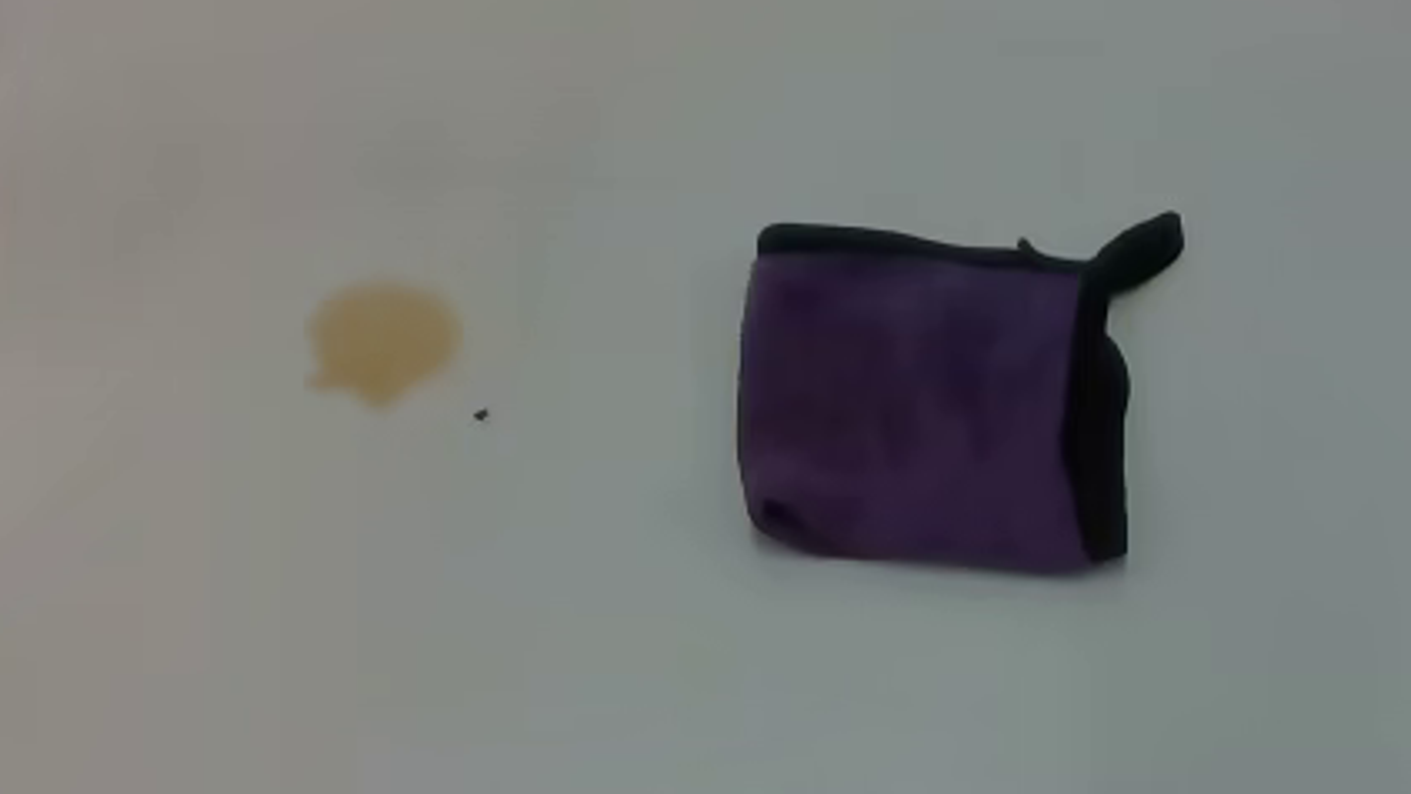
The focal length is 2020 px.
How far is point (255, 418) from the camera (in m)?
0.587
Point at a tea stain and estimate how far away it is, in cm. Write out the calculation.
Location: (385, 335)
Endpoints: (315, 345), (455, 345)
Apparent size = 455 - 315 = 140 px
True size ≈ 4.1 cm
Distance = focal length · true size / apparent size = 2020 · 4.1 / 140 = 59.2 cm
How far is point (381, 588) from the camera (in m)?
0.559
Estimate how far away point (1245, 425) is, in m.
0.595
